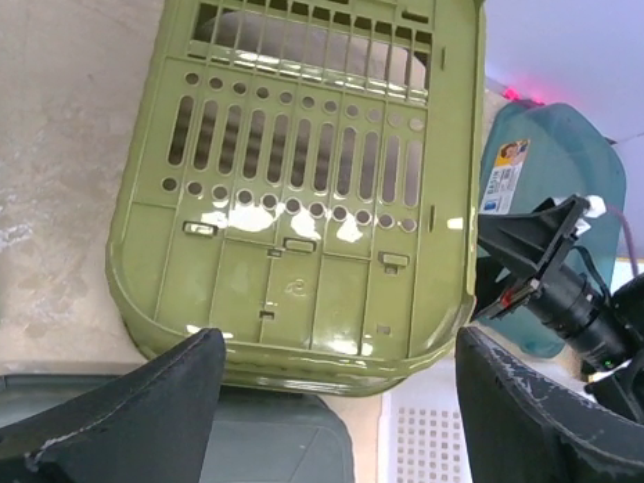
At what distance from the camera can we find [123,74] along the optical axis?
510 mm

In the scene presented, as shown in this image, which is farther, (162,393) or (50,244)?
(50,244)

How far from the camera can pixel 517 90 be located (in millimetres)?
838

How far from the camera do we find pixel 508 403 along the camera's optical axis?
92 mm

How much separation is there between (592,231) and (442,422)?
413 millimetres

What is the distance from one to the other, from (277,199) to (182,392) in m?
0.233

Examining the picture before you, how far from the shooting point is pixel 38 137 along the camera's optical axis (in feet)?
1.522

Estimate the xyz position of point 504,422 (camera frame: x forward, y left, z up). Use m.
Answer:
(0.095, -0.033, -0.033)

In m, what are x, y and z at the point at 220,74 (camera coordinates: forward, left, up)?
(0.356, 0.065, 0.108)

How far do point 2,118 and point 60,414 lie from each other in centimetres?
44.0

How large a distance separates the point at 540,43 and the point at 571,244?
414 mm

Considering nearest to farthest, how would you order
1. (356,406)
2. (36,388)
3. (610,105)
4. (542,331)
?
(36,388) → (356,406) → (542,331) → (610,105)

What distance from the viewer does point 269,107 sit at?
35.6 centimetres

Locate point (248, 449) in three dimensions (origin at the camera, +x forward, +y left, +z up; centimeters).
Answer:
(44.3, 5.9, -17.0)

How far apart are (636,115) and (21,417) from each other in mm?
957

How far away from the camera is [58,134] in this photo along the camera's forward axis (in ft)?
1.550

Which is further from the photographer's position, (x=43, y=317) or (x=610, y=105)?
(x=610, y=105)

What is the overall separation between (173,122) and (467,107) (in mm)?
202

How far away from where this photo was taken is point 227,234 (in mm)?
328

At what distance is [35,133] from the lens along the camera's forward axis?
0.463m

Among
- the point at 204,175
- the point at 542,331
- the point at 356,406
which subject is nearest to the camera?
the point at 204,175

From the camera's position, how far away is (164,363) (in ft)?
0.381

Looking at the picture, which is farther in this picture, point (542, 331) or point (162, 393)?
point (542, 331)
